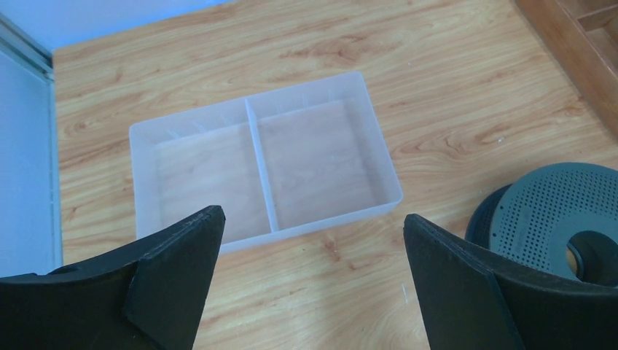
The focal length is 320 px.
the grey perforated spool left-right relation to gripper	right
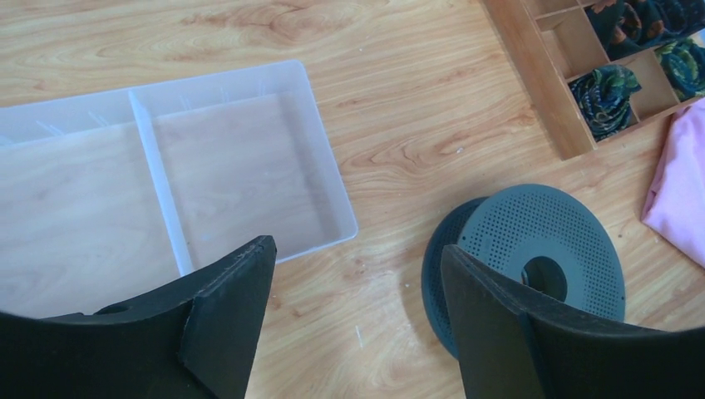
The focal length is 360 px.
the wooden tray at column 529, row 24 left-right relation to gripper	right
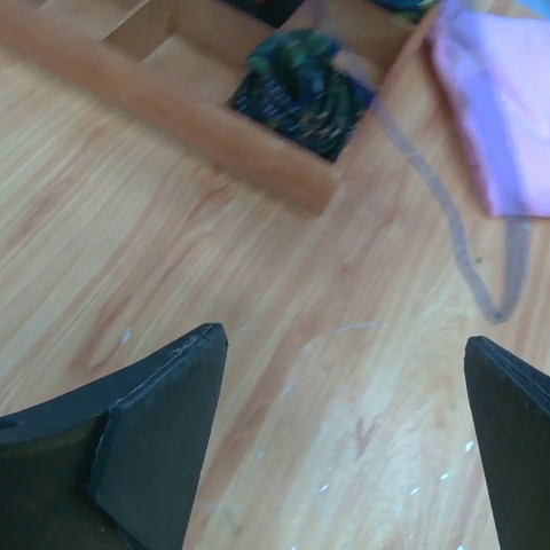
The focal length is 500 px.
the wooden tray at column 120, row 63 left-right relation to gripper	left
